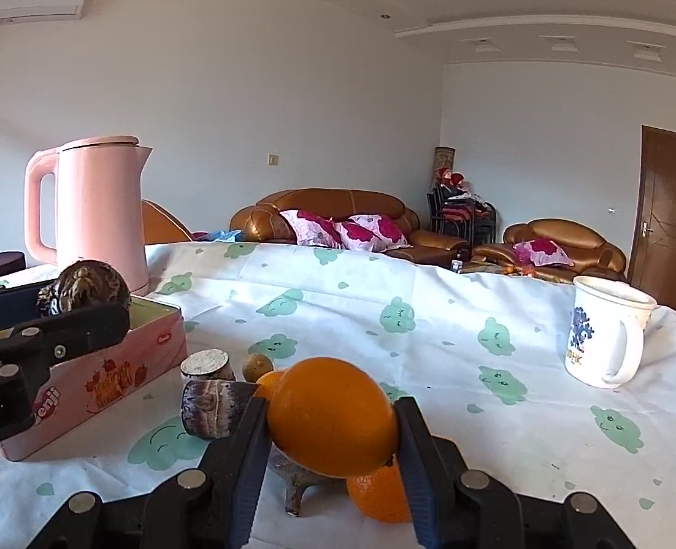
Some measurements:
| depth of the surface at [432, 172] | 4.649 metres |
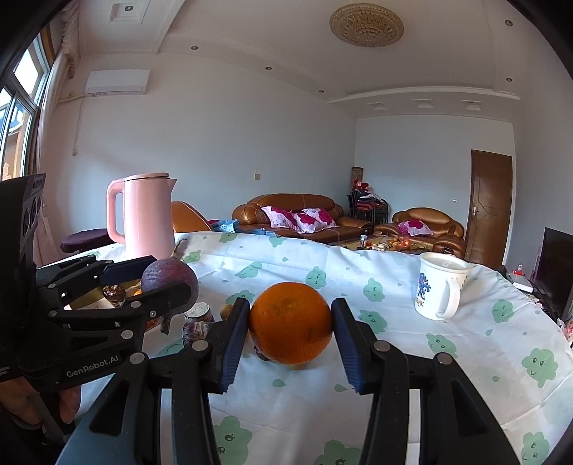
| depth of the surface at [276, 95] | 2.938 metres |
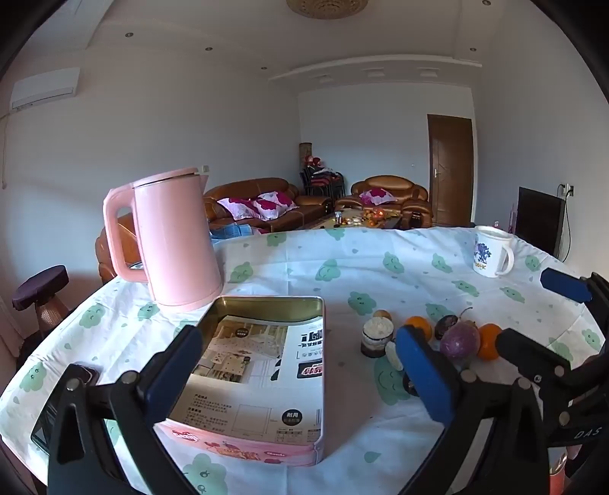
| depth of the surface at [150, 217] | 0.303 metres |
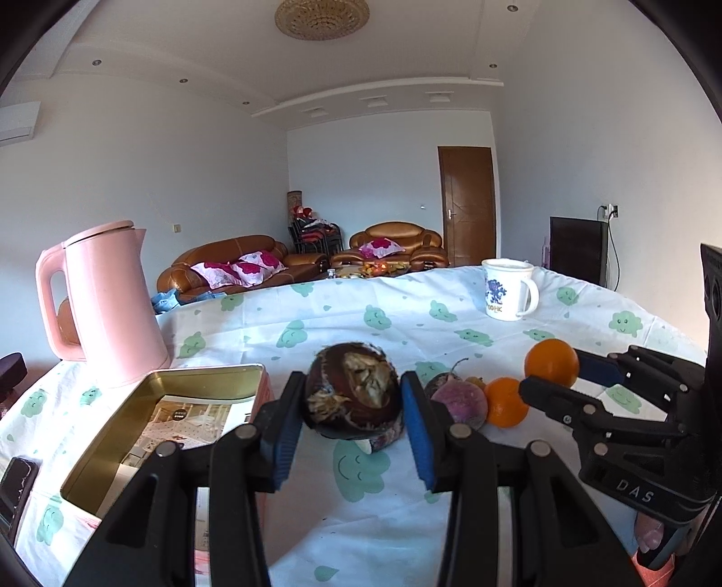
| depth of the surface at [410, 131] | 3.747 metres |
